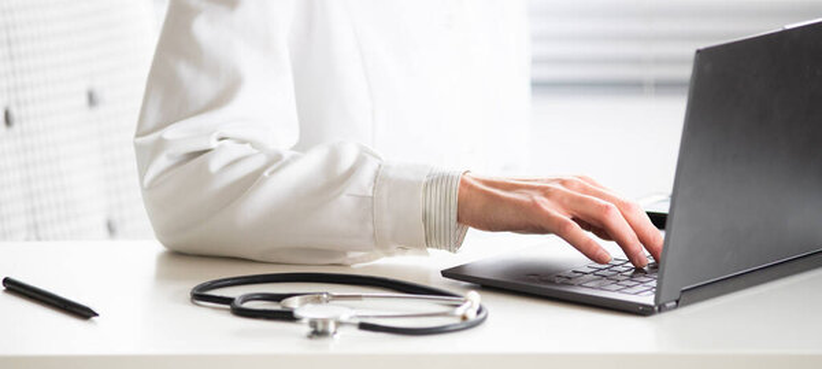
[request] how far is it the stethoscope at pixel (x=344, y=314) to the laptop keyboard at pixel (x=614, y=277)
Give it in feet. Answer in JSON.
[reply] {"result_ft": 0.9}
